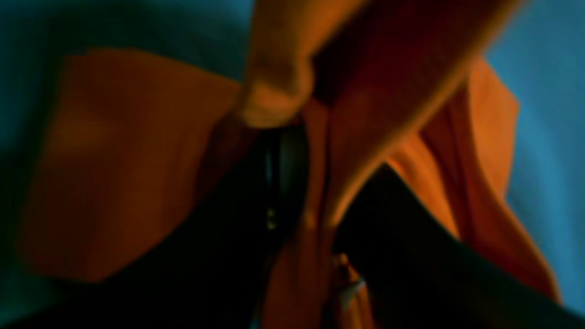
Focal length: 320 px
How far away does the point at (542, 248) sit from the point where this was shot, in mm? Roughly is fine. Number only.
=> 190
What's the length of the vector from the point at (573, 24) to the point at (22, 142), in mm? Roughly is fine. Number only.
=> 327
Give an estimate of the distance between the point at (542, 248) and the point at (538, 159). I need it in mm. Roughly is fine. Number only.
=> 55
